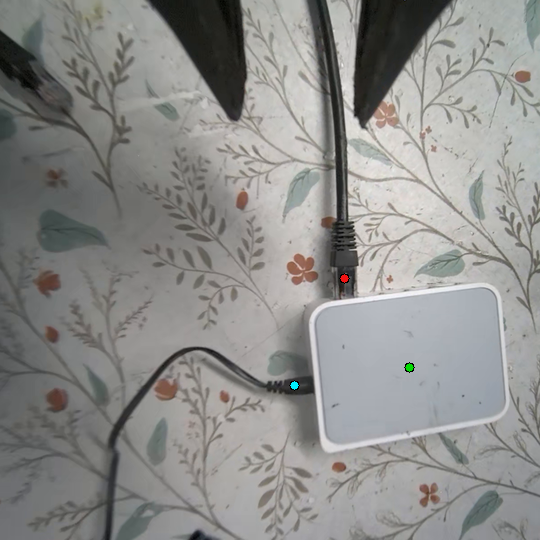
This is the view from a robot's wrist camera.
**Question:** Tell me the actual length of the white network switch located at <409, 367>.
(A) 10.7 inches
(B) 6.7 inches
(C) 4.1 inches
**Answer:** (C) 4.1 inches

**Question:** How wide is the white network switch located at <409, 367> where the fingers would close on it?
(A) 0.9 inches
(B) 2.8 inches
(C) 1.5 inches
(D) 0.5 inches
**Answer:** (B) 2.8 inches

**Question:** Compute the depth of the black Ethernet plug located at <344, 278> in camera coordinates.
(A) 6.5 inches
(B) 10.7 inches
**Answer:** (A) 6.5 inches

